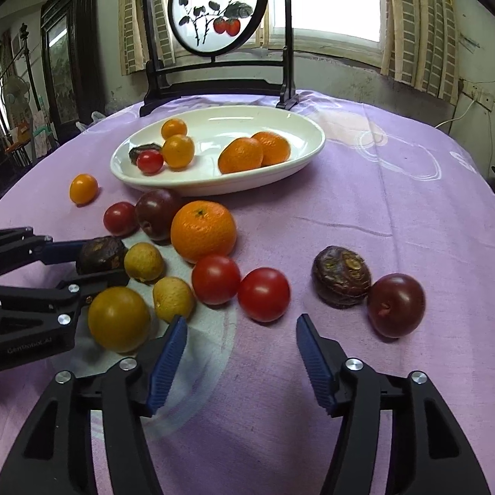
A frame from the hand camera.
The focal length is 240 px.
**After a horizontal flip of the picture, would the yellow fruit @ x=172, y=294 sit further to the left or right than the tomato @ x=263, y=296?
(A) left
(B) right**
(B)

**Scanning the image like a line of Arabic text, which would you come to first, the yellow fruit @ x=172, y=294 or the tomato @ x=263, y=296?
(A) the yellow fruit
(B) the tomato**
(B)

